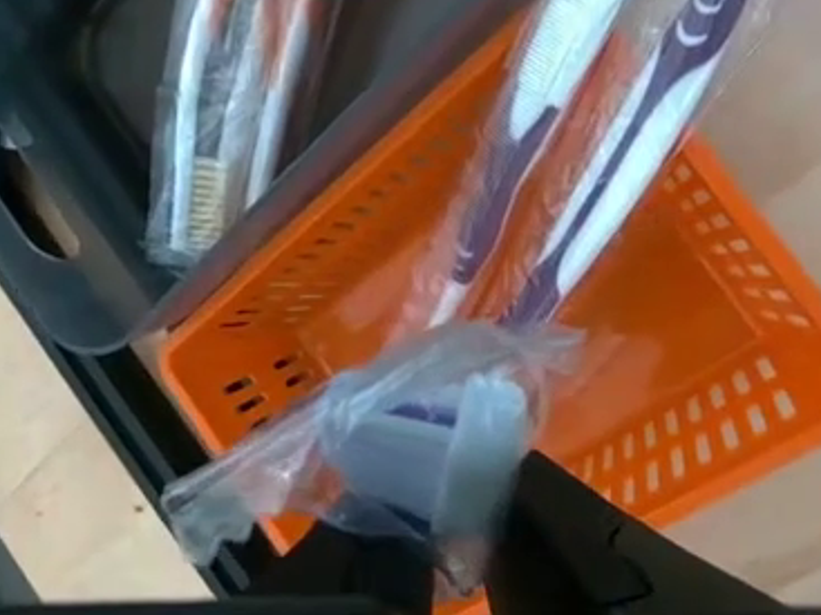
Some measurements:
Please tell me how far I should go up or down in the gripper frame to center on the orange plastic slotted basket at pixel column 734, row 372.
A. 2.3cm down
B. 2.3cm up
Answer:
A
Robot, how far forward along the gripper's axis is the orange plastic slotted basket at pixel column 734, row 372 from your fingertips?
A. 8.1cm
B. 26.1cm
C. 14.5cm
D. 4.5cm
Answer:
A
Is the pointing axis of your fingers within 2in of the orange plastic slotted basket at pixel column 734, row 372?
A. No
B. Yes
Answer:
A
